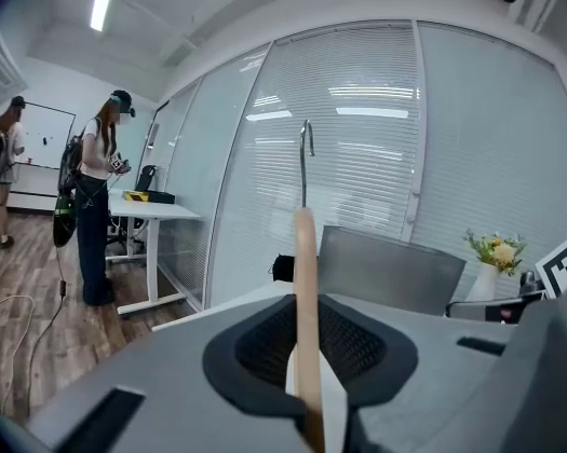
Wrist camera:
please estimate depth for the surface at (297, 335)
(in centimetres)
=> 9.2 centimetres
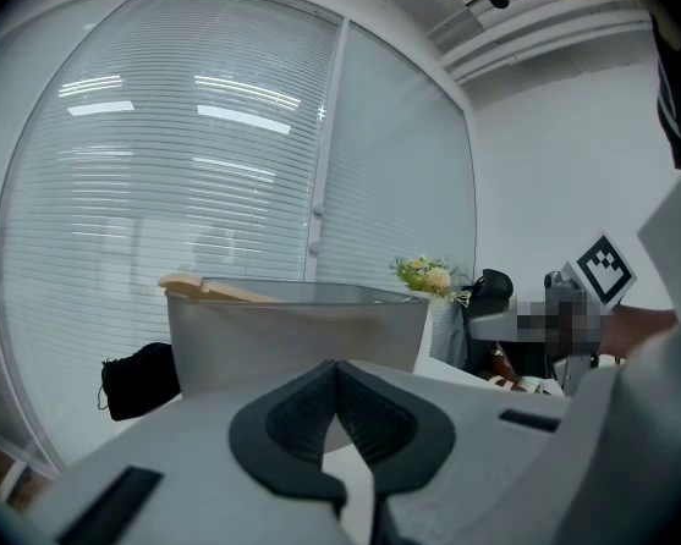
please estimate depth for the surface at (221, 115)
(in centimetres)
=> 35.3 centimetres
